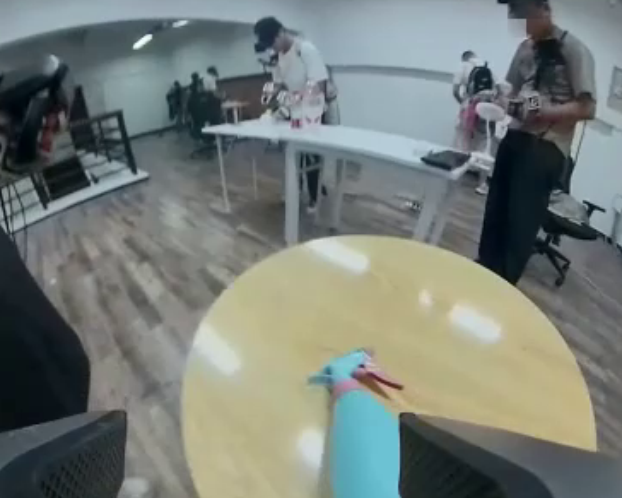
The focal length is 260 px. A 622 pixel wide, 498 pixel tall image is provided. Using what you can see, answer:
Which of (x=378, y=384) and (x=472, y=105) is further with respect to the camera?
(x=472, y=105)

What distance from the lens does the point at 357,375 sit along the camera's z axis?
1.088 ft

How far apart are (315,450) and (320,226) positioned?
2192 millimetres

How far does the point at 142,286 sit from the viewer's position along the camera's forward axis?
1.58m

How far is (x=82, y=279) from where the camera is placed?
156.5cm

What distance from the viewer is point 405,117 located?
15.573ft

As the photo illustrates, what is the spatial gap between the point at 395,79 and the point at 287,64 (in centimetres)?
349.9

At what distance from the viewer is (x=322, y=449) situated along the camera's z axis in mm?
249

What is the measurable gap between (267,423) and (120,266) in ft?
6.92

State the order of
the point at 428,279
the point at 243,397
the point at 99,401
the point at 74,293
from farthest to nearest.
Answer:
the point at 74,293 > the point at 99,401 > the point at 428,279 > the point at 243,397

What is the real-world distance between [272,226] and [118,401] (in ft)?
6.08

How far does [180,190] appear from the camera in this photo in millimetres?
3104

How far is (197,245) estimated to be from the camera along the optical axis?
205.9 cm

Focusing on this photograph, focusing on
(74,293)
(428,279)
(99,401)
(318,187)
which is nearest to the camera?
(428,279)

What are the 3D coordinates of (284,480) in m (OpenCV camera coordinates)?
(-0.018, 0.247, 0.213)

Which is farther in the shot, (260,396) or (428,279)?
(428,279)

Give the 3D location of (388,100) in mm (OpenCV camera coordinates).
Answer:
(1551, -2853, 4782)

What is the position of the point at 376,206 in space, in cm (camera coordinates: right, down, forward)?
(71.9, -46.9, 286.8)

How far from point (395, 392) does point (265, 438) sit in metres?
0.18

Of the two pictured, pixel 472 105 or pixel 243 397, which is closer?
pixel 243 397

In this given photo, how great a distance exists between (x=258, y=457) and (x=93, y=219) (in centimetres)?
339.0

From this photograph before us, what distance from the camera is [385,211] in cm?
276.9

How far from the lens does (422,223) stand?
1221 millimetres
